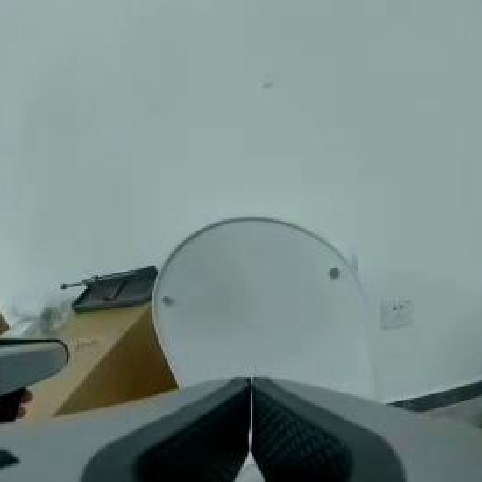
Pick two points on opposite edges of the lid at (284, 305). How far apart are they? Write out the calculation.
Physical size ≈ 34.6 cm
Endpoints: (154, 297), (364, 311)
Apparent size = √((364 − 154)² + (311 − 297)²) = 210 px
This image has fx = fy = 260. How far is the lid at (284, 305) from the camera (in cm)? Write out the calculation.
Distance from the camera = focal length × physical size ÷ apparent size = 260 × 34.6 ÷ 210 = 42.8 cm
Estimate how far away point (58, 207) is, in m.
0.679
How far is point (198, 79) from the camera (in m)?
0.524
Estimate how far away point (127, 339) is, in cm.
50.6
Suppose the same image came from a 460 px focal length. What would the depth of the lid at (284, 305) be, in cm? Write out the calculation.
Distance from the camera = focal length × physical size ÷ apparent size = 460 × 34.6 ÷ 210 = 75.8 cm
